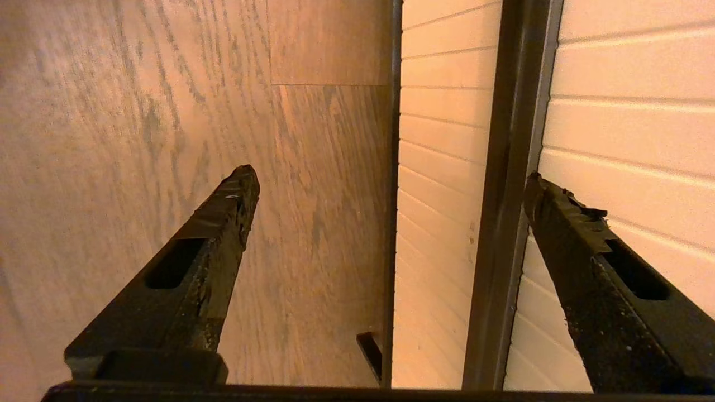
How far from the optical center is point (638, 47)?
115 mm

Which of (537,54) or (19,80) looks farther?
(19,80)

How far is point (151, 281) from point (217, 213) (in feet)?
0.084

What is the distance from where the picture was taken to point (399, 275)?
1.100 feet

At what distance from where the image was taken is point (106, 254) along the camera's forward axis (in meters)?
0.357

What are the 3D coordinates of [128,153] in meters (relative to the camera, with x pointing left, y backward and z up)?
(0.220, -0.340, 0.047)

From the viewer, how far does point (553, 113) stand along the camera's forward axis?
0.487ft

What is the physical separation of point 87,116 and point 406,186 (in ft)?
0.961

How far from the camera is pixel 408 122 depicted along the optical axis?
0.284 meters

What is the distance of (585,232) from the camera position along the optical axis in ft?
0.310

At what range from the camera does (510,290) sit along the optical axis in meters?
0.176

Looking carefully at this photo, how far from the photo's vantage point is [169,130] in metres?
0.347

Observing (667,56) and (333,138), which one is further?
(333,138)

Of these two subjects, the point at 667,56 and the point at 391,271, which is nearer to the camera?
the point at 667,56

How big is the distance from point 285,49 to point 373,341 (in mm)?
373

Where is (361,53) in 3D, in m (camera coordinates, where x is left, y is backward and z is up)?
(-0.002, -0.390, 0.161)

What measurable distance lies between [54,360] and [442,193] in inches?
16.71

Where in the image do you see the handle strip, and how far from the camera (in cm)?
(511, 167), 16.1 cm
